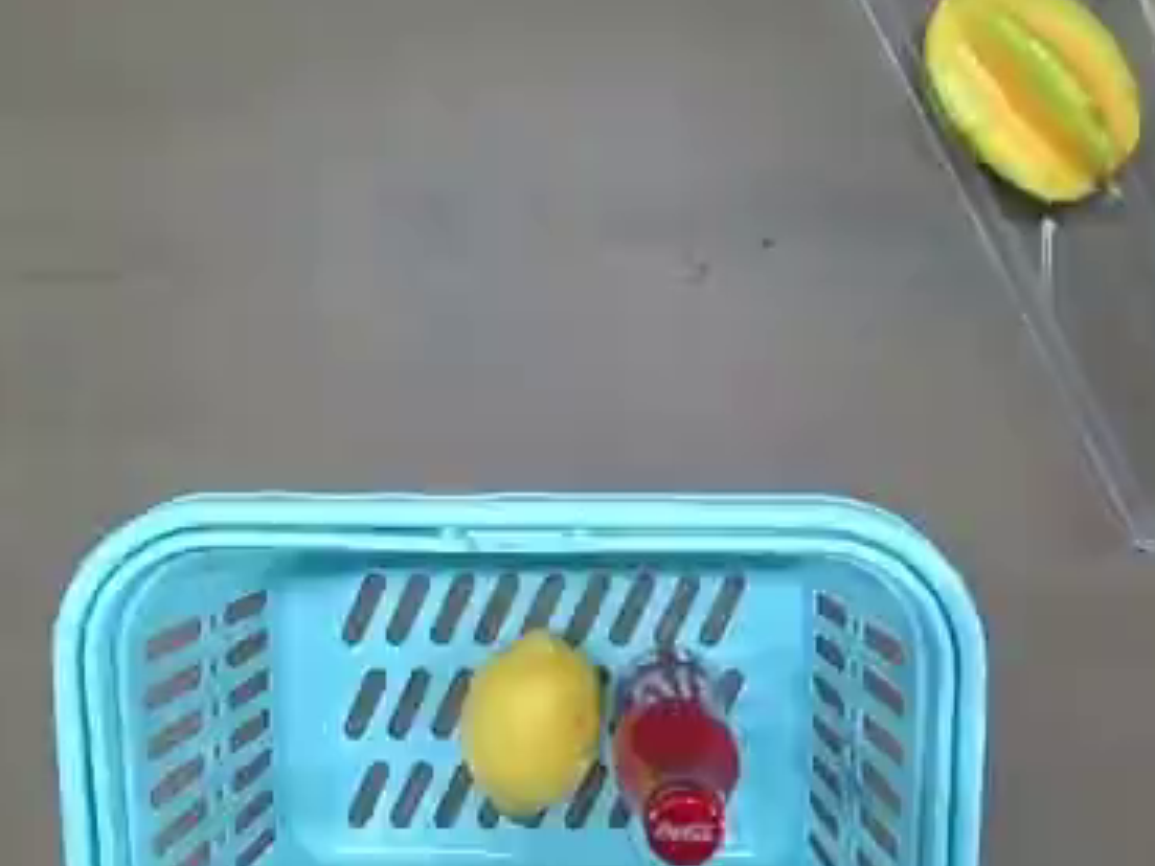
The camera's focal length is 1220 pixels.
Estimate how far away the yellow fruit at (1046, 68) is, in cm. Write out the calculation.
Physical size ≈ 6.9 cm
Edges: (971, 144), (1095, 20)
Size in pixels = √((1095 − 971)² + (144 − 20)²) = 175 px
Distance = focal length × physical size / size in pixels = 1220 × 6.9 / 175 = 48.1 cm
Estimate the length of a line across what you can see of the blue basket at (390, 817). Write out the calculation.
Physical size ≈ 31.9 cm
Edges: (64, 817), (977, 817)
Size in pixels = 977 − 64 = 913 px
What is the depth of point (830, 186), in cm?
56.3
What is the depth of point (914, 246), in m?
0.566
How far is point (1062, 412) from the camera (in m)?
0.575
